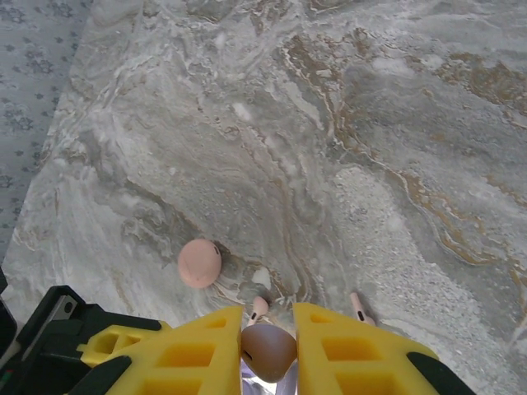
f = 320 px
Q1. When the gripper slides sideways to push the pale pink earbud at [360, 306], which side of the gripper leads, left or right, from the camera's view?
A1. Right

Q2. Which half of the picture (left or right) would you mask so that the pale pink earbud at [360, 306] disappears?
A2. Right

